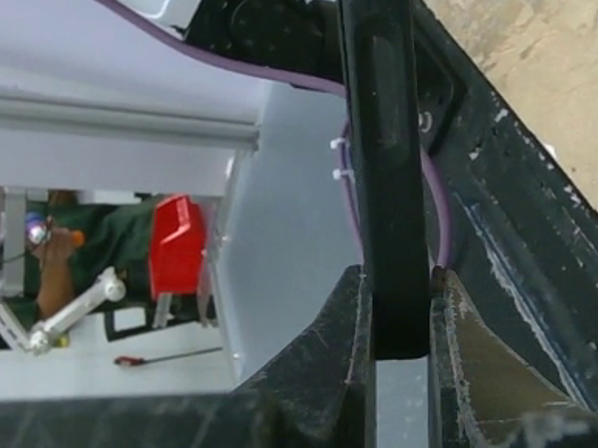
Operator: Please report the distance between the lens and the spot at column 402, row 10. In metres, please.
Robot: ~0.116 metres
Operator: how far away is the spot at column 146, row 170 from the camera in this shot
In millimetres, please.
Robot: ~997 millimetres
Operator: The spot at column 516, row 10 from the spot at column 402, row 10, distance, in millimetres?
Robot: ~268 millimetres
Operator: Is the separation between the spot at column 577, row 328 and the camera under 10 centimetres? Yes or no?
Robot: no
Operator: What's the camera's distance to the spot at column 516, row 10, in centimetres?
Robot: ~35.1 centimetres
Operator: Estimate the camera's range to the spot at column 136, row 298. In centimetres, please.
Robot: ~172.5 centimetres
